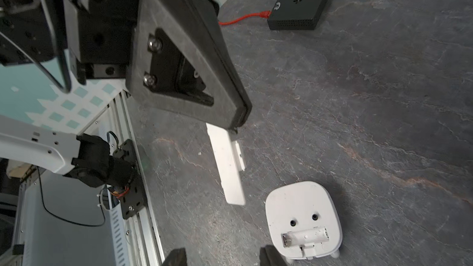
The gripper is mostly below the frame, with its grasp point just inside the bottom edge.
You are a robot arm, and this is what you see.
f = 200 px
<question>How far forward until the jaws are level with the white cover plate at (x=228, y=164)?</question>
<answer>Still 43 millimetres.</answer>
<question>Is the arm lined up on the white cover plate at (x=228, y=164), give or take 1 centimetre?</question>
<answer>No</answer>
